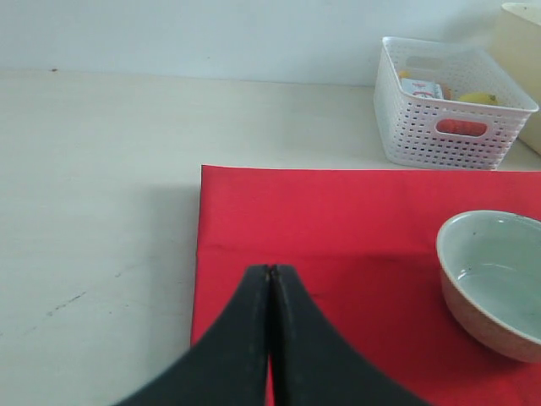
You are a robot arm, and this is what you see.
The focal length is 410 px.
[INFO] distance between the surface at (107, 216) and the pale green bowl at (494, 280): 339mm
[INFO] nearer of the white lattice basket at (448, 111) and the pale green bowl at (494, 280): The pale green bowl
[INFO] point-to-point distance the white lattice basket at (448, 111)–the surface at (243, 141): 233mm
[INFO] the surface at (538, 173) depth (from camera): 458mm
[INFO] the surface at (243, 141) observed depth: 512mm
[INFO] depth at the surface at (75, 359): 275mm
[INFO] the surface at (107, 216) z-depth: 386mm
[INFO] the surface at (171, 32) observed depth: 615mm
